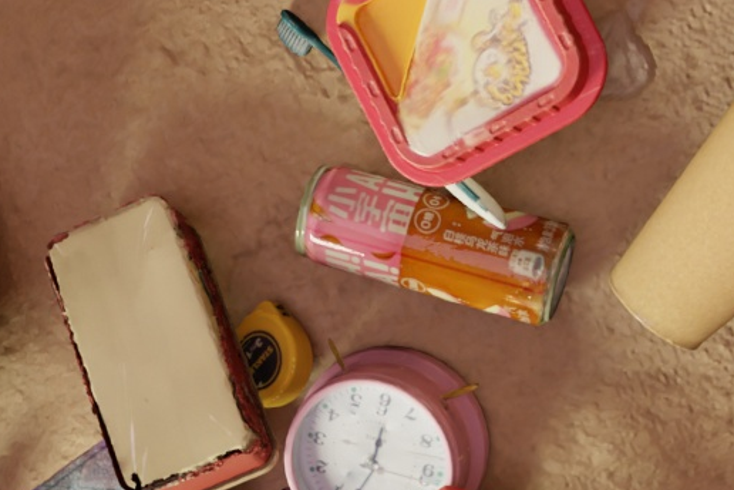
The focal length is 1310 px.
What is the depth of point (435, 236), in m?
0.699
